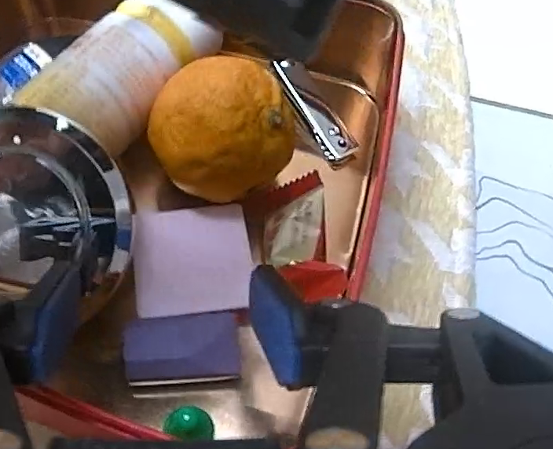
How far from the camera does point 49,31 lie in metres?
0.268

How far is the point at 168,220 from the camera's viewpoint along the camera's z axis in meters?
0.210

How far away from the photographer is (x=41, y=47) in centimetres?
24.5

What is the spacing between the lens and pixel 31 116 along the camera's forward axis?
166 millimetres

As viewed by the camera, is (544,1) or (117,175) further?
(544,1)

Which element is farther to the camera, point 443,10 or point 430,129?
point 443,10

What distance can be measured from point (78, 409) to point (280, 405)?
82 millimetres

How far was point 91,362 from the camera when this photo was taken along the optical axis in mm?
194

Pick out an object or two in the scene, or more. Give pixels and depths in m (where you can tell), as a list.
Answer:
- red-rimmed copper tin [382, 155]: 0.180 m
- green bead [189, 425]
- nail clipper [316, 107]: 0.259 m
- chrome lid [21, 209]: 0.165 m
- white pill bottle [117, 75]: 0.206 m
- purple block [183, 348]: 0.185 m

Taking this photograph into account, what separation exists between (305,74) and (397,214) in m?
0.077

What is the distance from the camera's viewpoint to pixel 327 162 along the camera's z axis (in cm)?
24.9

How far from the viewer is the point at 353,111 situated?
25.9 centimetres

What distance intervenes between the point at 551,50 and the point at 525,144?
0.085 meters

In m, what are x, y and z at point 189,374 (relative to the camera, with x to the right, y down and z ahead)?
(-0.027, 0.049, 0.184)

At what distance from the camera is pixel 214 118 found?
0.191m

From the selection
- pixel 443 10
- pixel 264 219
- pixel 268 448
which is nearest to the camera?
pixel 268 448

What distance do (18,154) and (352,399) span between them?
0.440 ft

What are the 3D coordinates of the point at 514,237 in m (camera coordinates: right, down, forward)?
(0.108, 0.009, 0.248)
